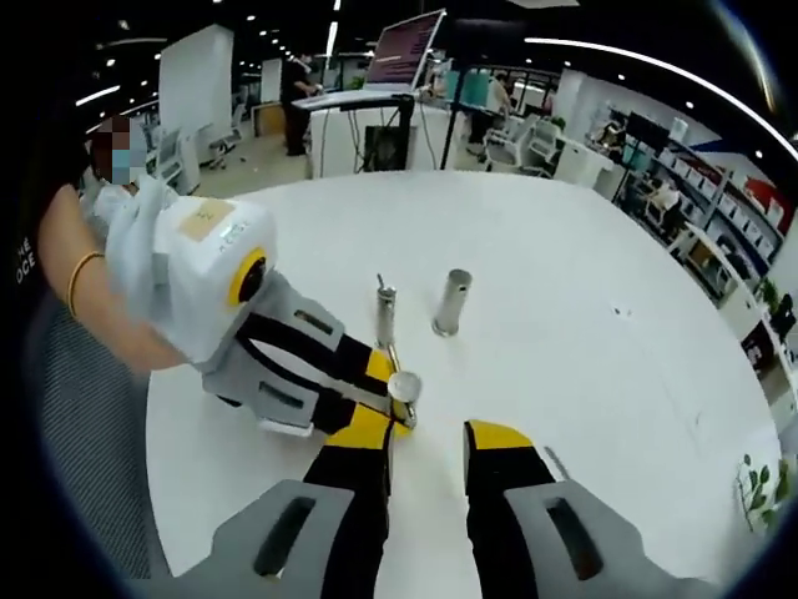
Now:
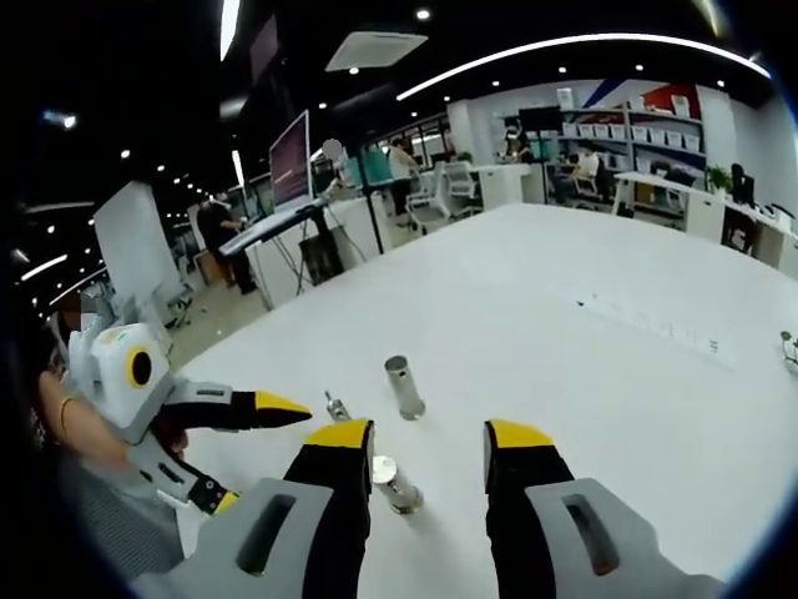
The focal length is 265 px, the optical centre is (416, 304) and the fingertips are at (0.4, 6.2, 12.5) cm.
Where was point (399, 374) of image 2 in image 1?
[459, 287]
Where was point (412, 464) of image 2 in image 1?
[429, 379]
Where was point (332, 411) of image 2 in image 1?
[382, 296]
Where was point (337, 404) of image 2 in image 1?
[389, 294]
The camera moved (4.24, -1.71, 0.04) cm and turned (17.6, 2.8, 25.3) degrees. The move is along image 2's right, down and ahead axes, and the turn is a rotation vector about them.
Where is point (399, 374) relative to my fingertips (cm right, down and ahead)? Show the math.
Match in image 1: (459, 287)
Lens distortion: small
With the camera's turn undone = (459, 287) rotated by (-17.6, -2.8, -25.3) degrees = (453, 352)
Disparity in x = 453 − 399 = 54 px
Pixels from centre = 453 − 416 = 37 px
Depth = (focal length × move right − pixels from centre × move ahead) ÷ disparity = (265 × 4.24 − 37 × 0.04) ÷ 54 = (1123.6 − 1.48) ÷ 54 = 1122.12 ÷ 54 = 20.8 cm
Right of the camera = (x − centre x) × depth ÷ focal length = (399 − 416) × 20.8 ÷ 265 = -1.3 cm
Down from the camera = (y − centre y) × depth ÷ focal length = (374 − 304) × 20.8 ÷ 265 = 5.5 cm
From the fingertips = (right, down, depth) − fingertips = (-1.3, 5.5, 20.8) − (0.4, 6.2, 12.5) = (-1.7, -0.7, 8.3) cm
Would closing now pinch that exact spot? no
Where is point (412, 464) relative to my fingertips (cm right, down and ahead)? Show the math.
Match in image 1: (429, 379)
Lens distortion: noticeable, but triangulation still works here
With the camera's turn undone = (429, 379) rotated by (-17.6, -2.8, -25.3) degrees = (472, 463)
Disparity in x = 472 − 412 = 60 px
Pixels from centre = 472 − 416 = 56 px
Depth = (focal length × move right − pixels from centre × move ahead) ÷ disparity = (265 × 4.24 − 56 × 0.04) ÷ 60 = (1123.6 − 2.24) ÷ 60 = 1121.36 ÷ 60 = 18.7 cm
Right of the camera ≈ -0.3 cm
Down from the camera ≈ 13.0 cm
From the fingertips = (right, down, depth) − fingertips = (-0.3, 13.0, 18.7) − (0.4, 6.2, 12.5) = (-0.7, 6.8, 6.2) cm
Would closing now pinch that exact spot? no
